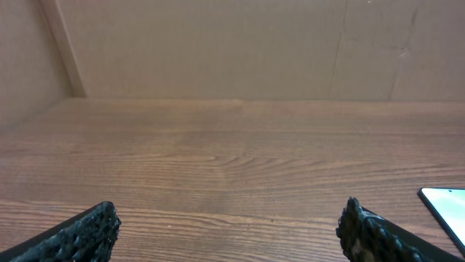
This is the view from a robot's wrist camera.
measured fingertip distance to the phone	34.8 cm
